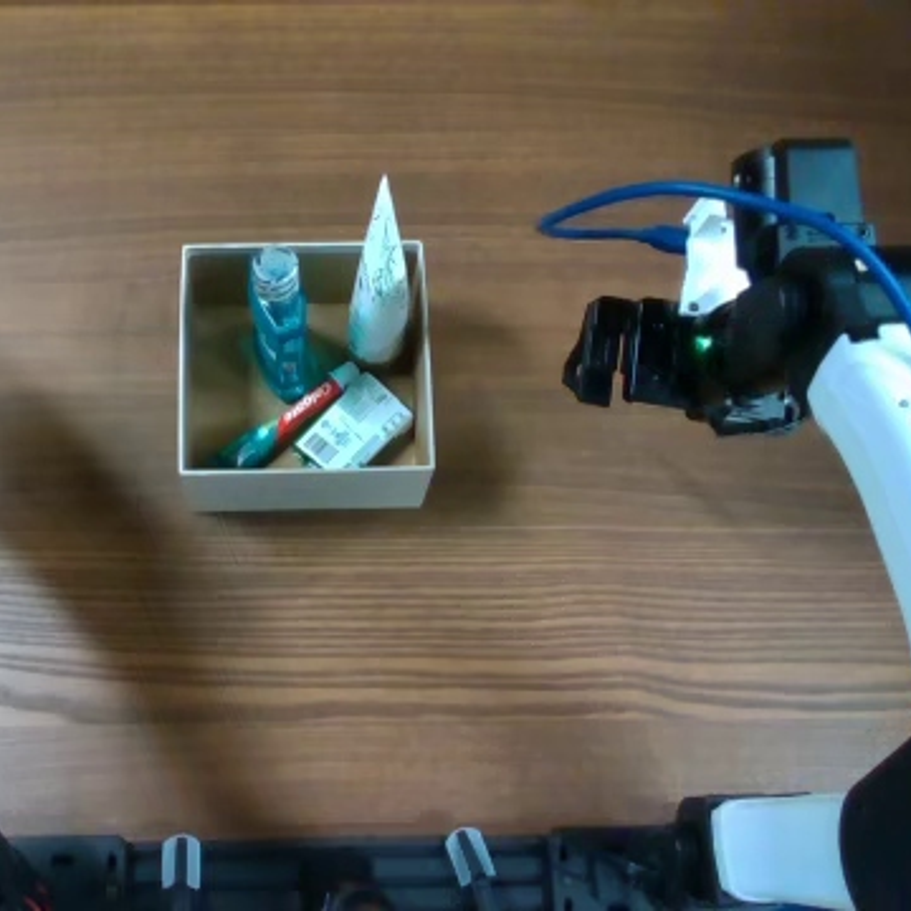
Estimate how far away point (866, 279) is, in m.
0.528
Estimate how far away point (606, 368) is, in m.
0.715
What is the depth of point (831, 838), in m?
0.541
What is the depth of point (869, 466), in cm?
50.7
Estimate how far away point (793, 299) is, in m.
0.540
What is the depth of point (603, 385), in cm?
72.1
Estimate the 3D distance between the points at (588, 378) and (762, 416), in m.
0.109
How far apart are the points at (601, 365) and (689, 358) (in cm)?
5.5
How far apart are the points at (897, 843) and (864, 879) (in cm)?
3.5
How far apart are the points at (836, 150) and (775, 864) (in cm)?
37.4
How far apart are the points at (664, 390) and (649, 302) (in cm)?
5.5
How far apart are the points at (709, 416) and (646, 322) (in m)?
0.071
